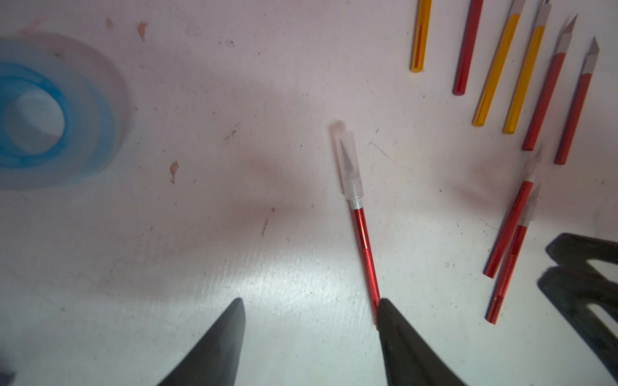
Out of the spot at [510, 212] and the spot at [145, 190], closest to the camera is the spot at [145, 190].
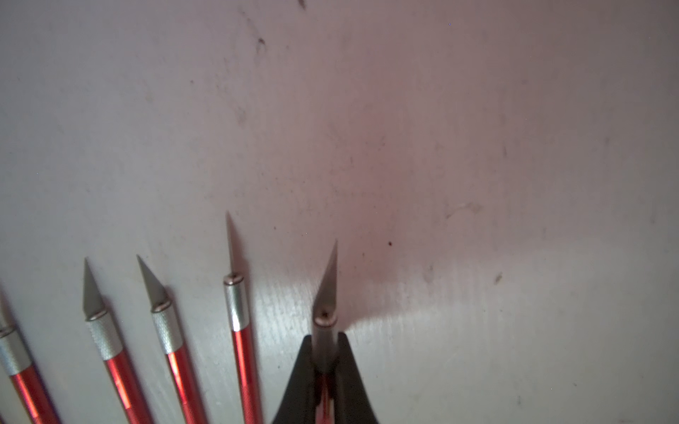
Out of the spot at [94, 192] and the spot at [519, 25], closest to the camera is the spot at [519, 25].
